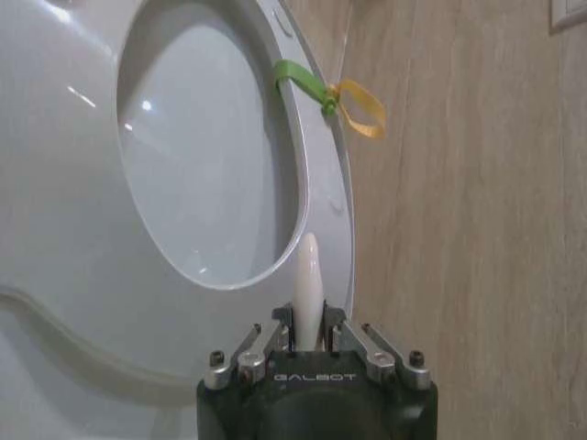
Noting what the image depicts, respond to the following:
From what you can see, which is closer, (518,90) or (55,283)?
(55,283)

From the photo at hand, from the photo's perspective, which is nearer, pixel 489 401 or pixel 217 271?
pixel 217 271

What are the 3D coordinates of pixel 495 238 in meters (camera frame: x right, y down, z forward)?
(0.371, 0.024, 0.540)

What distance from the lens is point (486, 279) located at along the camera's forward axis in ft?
1.74

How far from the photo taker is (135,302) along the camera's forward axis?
22.3 cm

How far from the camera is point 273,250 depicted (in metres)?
0.39

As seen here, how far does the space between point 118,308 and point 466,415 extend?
541 mm

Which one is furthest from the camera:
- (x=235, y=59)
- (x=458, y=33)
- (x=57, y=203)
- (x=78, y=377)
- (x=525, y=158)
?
(x=458, y=33)

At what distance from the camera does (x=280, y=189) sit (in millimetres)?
402

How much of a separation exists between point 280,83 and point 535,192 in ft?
1.54

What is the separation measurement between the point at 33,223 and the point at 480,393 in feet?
1.97

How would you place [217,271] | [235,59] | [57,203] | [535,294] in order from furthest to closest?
[535,294] > [235,59] > [217,271] > [57,203]

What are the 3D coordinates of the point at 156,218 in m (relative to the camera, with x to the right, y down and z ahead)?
(-0.134, -0.002, 0.290)

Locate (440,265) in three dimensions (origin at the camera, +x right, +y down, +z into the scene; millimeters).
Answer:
(299, 67, 600)

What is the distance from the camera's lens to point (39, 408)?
0.667 feet

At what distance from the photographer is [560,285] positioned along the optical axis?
1.488ft

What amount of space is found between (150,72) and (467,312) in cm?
57.4

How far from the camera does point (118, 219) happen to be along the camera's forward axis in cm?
21.0

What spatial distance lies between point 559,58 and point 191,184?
68.0 cm

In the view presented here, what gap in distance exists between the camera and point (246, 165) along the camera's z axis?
0.38 metres

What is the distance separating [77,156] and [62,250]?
47 mm

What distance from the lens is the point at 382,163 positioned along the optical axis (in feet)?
2.59

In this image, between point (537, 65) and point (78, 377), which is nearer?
point (78, 377)
